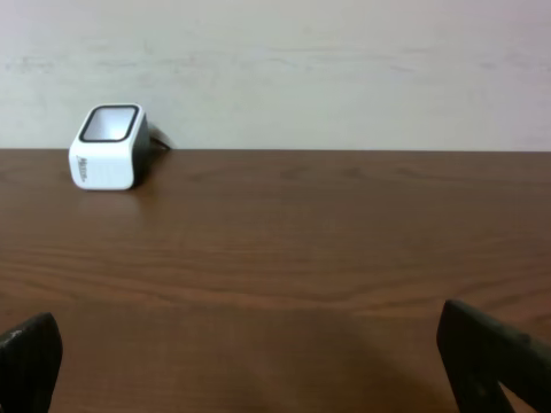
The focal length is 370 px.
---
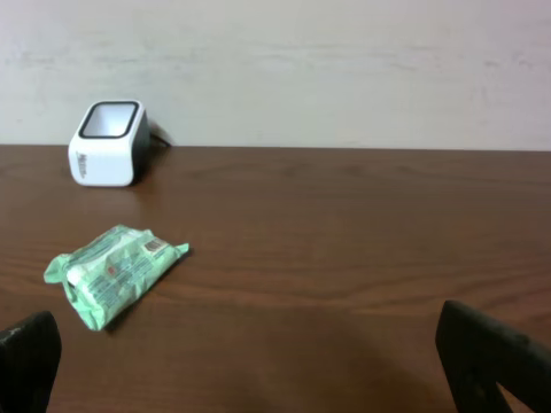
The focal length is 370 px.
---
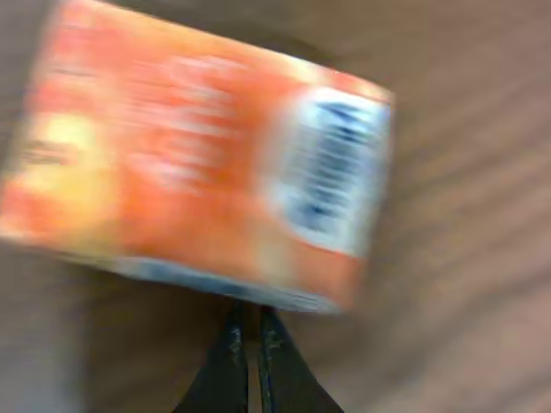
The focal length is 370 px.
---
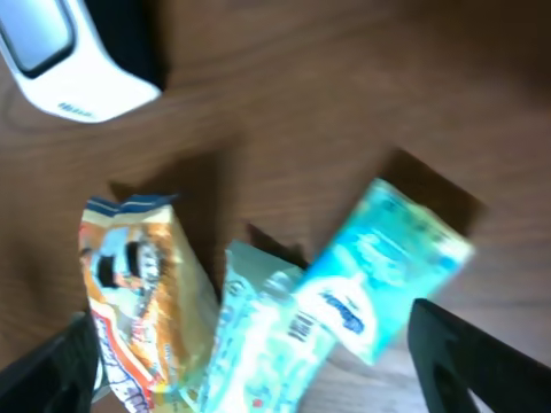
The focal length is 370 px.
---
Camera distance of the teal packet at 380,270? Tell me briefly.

About 17.8 cm from the camera.

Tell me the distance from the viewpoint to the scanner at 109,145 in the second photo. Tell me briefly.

About 46.0 cm from the camera.

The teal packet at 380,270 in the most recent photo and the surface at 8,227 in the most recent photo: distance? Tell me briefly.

Around 40.5 cm.

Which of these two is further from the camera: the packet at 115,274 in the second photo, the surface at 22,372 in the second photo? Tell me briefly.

Farther: the packet at 115,274 in the second photo

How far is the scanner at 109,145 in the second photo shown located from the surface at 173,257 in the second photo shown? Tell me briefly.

approx 20.6 cm

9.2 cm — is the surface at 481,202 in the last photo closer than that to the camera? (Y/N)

N.

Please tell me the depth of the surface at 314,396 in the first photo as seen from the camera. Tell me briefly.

The surface at 314,396 in the first photo sits about 25.4 cm away.

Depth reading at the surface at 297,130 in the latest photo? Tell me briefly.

It's 22.4 cm away.

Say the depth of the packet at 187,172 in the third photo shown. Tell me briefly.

7.1 cm.

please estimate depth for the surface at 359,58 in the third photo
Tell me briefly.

Estimated at 11.5 cm.

